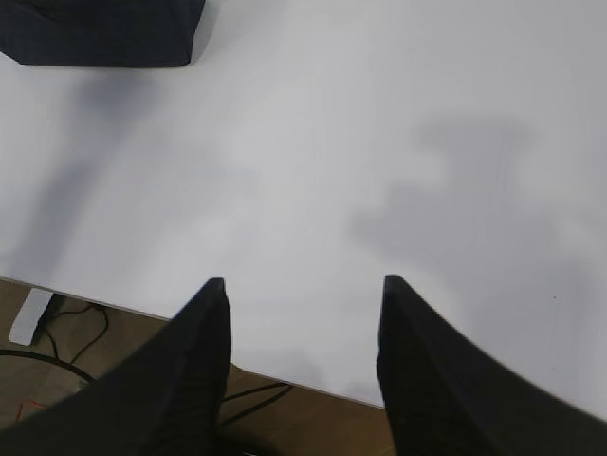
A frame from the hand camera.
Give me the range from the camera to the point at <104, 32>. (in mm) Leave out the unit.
493
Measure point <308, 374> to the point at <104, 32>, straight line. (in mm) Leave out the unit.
401
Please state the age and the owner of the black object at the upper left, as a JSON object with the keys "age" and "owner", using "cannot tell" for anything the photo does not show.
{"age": "cannot tell", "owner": "cannot tell"}
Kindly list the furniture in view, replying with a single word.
Table
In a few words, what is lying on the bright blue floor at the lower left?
Cables, but the floor is brown.
